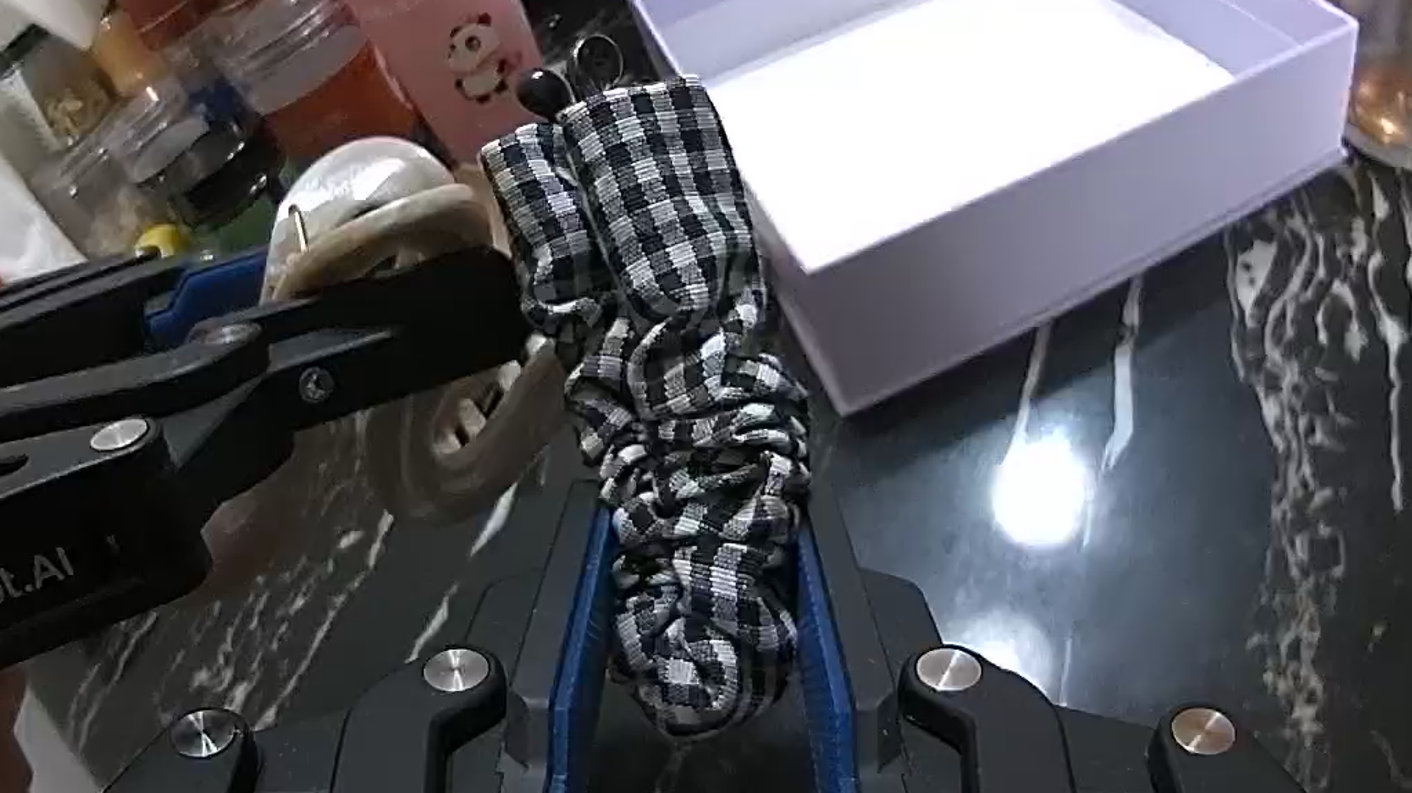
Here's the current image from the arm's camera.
### Do you know how wide the black-and-white gingham scrunchie is? Use metres. Roughly is fine.
0.03 metres.

### I'm trying to tell which is farther from the camera, the white gift box or the black-and-white gingham scrunchie.
The white gift box.

